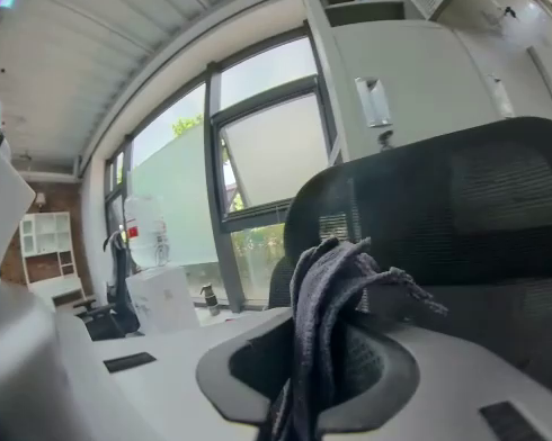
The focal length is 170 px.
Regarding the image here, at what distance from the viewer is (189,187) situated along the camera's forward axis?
1.499 m

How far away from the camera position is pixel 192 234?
1.525 meters

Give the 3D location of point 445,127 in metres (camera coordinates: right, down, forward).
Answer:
(0.277, -0.164, 0.180)

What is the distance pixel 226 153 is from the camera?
1385 millimetres

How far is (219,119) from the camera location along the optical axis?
4.236 ft

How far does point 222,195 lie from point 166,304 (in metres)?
0.837

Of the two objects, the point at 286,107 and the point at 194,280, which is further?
the point at 194,280

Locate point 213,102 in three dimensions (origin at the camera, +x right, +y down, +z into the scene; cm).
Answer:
(-57.8, -100.8, 132.7)

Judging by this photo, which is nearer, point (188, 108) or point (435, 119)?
point (435, 119)

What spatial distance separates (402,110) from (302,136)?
100.6 centimetres

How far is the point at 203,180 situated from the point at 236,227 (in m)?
0.526

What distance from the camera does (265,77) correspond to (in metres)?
1.193

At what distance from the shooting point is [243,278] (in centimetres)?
137.3

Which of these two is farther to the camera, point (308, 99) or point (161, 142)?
point (161, 142)

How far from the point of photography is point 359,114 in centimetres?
24.3

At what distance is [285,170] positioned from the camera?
47.46 inches

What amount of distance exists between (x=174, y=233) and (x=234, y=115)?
48.17 inches

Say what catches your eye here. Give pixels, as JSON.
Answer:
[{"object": "grey cloth", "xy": [327, 311]}]
